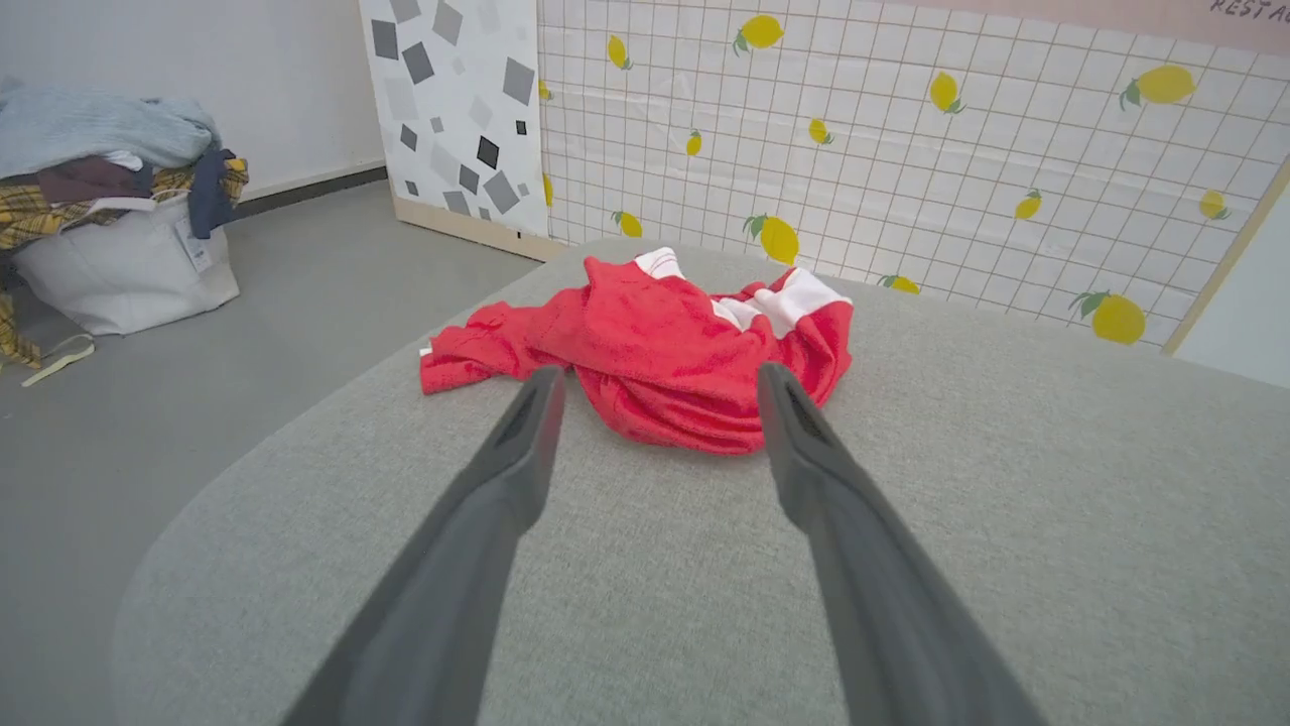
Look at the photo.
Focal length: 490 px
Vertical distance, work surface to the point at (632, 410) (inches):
1.1
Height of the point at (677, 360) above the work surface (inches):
1.9
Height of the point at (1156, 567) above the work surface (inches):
0.0
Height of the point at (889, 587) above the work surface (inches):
5.8
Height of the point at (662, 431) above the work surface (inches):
0.8
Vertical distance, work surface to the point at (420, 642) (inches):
5.8
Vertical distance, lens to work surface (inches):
8.2
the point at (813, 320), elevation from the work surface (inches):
1.9
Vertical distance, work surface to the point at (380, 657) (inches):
5.9
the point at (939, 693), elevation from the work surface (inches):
5.9
